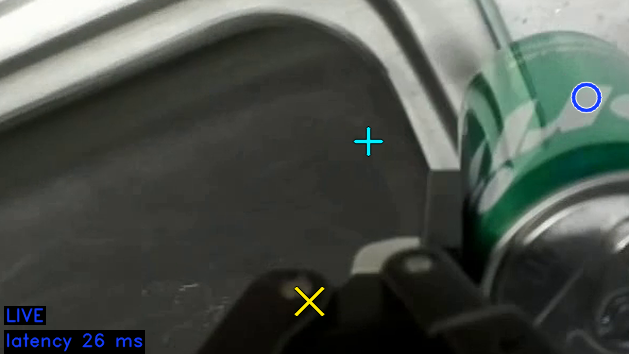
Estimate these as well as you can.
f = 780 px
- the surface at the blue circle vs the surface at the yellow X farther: surface at the blue circle
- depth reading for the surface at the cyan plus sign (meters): 0.445
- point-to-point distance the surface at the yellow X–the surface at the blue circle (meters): 0.075
